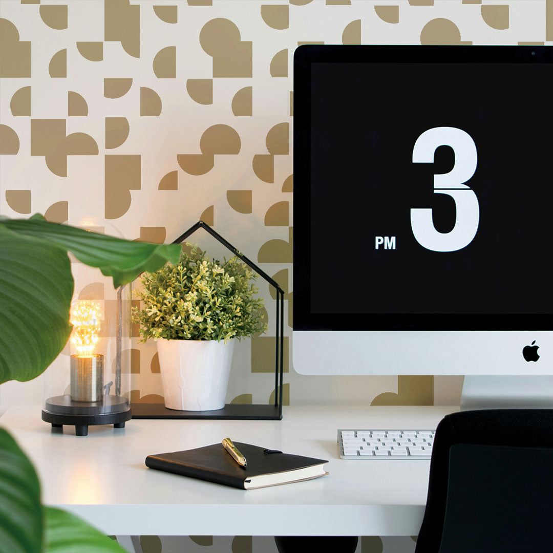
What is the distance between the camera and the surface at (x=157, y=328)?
1.31 m.
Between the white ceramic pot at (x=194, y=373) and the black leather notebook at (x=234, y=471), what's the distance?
0.30 m.
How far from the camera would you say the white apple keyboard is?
1.15 m.
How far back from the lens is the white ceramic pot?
1.31 m.
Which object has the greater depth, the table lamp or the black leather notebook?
The table lamp.
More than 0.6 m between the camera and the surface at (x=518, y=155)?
Yes.
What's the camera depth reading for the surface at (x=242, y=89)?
1.45 m.
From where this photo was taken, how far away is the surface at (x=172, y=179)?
1.45 m.
